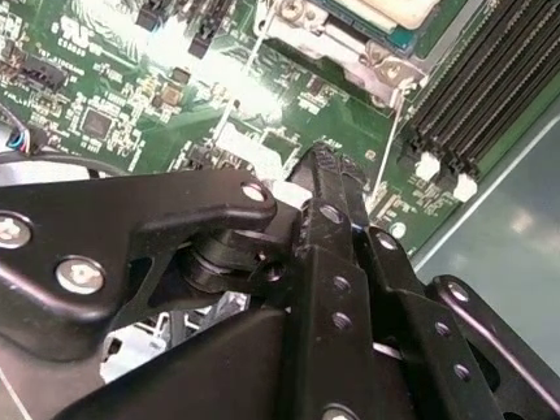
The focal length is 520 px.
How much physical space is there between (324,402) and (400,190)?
18.5 centimetres

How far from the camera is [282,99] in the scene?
0.217 m

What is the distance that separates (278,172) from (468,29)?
0.323ft

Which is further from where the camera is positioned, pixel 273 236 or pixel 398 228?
pixel 398 228

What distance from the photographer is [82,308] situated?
0.216 feet

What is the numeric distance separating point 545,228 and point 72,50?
197mm

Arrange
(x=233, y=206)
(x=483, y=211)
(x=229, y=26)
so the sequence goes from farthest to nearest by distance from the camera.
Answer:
(x=483, y=211), (x=229, y=26), (x=233, y=206)

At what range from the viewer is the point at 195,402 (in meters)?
0.063

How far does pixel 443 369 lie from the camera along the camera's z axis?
83 millimetres

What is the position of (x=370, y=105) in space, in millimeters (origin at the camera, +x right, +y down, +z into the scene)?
(38, -44, 217)

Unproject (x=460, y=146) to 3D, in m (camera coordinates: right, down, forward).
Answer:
(0.078, -0.027, 0.221)

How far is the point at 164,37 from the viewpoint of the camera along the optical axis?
18.8 centimetres

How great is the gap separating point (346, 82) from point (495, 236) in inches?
3.51

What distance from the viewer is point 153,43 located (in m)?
0.207

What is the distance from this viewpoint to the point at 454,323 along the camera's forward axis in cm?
9.9

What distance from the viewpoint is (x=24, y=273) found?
0.215 feet

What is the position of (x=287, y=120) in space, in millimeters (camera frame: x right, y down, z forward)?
(3, -39, 223)

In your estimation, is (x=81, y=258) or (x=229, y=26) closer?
(x=81, y=258)

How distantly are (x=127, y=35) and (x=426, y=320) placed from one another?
0.167 m

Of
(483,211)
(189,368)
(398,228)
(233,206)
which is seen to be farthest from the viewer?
(398,228)

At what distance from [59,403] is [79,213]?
2.9 cm

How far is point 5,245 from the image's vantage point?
0.068 m
